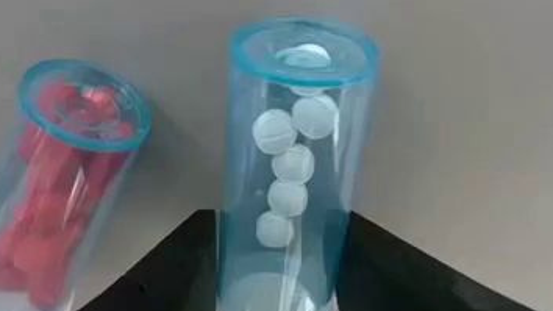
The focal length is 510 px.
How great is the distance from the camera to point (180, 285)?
7.2 centimetres

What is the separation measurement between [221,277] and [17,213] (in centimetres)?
4.2

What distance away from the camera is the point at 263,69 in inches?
3.34

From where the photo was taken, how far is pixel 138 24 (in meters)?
0.087

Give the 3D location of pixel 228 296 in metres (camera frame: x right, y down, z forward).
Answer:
(-0.009, 0.027, 0.099)

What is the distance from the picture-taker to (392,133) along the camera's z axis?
9.8 centimetres

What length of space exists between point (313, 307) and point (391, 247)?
22 mm

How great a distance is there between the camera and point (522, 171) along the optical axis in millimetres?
102

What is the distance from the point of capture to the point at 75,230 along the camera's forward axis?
10.0cm

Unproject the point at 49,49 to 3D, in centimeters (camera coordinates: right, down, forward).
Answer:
(-4.2, -1.9, 9.0)

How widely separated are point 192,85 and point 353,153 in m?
0.033

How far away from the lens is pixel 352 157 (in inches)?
3.88

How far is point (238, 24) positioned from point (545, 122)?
0.191 ft

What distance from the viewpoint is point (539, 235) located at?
11.2 cm

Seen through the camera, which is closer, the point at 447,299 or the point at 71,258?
the point at 447,299

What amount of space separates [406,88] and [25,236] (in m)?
0.079

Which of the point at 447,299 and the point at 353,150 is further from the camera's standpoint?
the point at 353,150

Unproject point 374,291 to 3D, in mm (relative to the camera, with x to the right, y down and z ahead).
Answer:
(17, 23, 89)

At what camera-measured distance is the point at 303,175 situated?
92 mm

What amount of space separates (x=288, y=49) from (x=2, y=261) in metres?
0.072

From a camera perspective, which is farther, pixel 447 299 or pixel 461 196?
pixel 461 196
